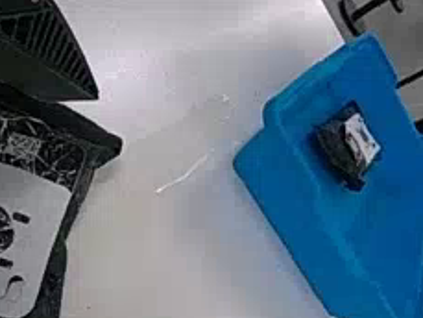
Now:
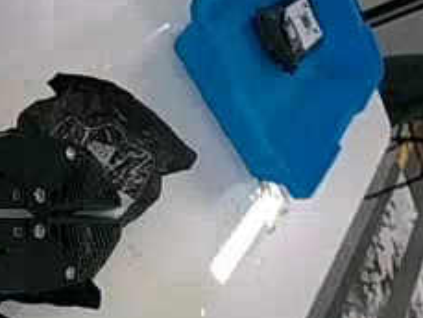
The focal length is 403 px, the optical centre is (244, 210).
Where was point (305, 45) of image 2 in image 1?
[368, 159]
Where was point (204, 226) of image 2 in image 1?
out of view
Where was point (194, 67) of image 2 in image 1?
[259, 185]
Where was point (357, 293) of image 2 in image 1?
out of view
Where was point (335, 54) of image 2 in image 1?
[391, 168]
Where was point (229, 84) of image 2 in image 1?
[312, 200]
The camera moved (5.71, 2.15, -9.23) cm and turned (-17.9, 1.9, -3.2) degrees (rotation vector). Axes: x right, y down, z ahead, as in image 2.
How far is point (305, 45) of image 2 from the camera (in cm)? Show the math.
Same point in image 1: (368, 159)
Lens distortion: small
With the camera's turn undone = (368, 159) rotated by (17.9, -1.9, 3.2) degrees = (371, 30)
Shift in x = 371 − 305 = 66 px
Pixels from centre = 371 − 244 = 127 px
Depth = (focal length × move right − pixels from centre × move ahead) ÷ shift = (403 × 5.71 − 127 × (-9.23)) ÷ 66 = (2301.13 − (-1172.21)) ÷ 66 = 3473.34 ÷ 66 = 52.6 cm
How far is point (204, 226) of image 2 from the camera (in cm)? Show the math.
Same point in image 1: out of view, so can't triangulate
Depth ≈ 43.7 cm
